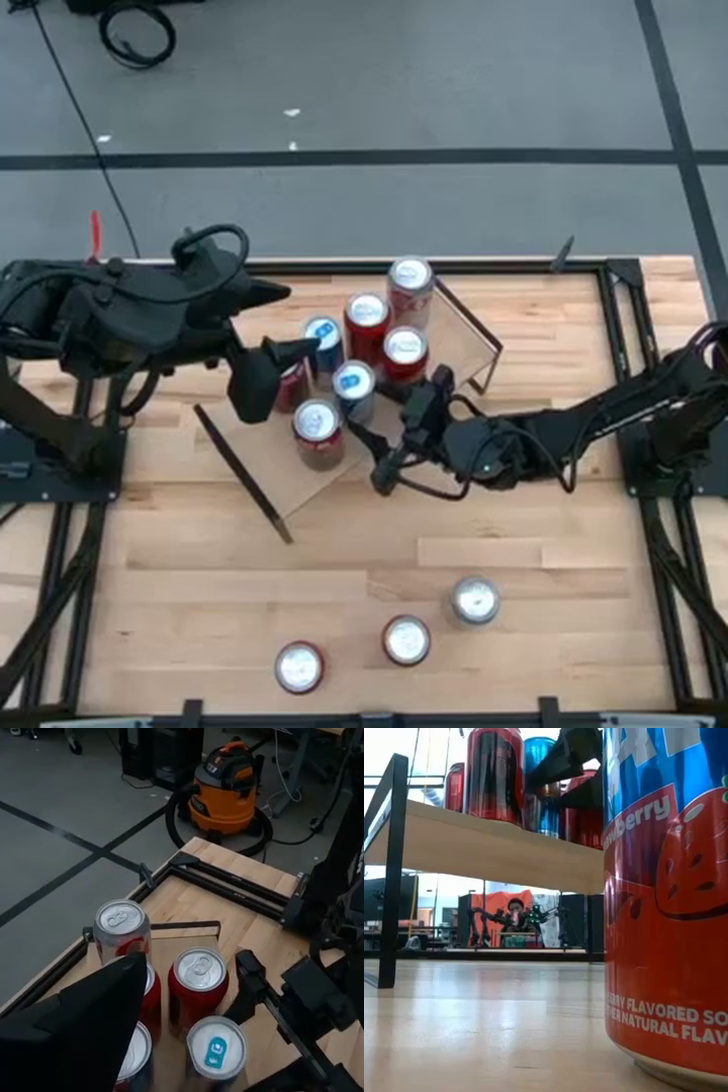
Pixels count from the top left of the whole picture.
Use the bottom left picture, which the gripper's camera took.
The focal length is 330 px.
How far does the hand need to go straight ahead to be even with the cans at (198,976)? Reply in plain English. The along-axis distance from the fingertips to the cans at (198,976) works out to 0.195 metres.
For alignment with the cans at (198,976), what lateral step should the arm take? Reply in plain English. The side-to-side move that centers the gripper on the cans at (198,976) is 0.032 metres to the left.
